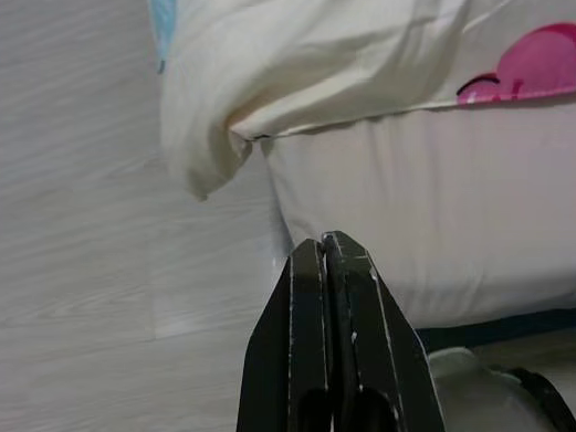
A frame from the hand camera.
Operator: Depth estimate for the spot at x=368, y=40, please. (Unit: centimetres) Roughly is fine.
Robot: 25
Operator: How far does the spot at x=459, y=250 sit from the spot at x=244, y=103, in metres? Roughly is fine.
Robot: 0.16
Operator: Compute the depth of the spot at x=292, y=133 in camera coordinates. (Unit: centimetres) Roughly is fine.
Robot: 30
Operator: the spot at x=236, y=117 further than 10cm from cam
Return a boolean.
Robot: True
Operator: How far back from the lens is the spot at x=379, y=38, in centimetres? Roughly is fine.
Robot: 25
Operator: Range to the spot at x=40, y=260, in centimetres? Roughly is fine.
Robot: 85
